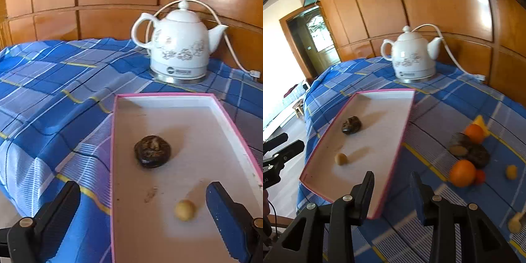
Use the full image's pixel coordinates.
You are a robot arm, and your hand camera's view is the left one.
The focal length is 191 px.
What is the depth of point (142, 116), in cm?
33.5
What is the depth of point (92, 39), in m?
0.703
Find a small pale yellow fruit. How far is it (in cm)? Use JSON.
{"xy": [185, 210], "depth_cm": 18.5}
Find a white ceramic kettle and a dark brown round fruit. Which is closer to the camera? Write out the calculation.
White ceramic kettle: at (180, 42), depth ≈ 37.9 cm
Dark brown round fruit: at (152, 151), depth ≈ 24.2 cm
Compare the depths: 24.2 < 37.9
Closer: dark brown round fruit
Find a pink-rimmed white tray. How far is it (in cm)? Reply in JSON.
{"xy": [243, 144], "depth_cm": 25.1}
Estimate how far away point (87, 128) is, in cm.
30.7
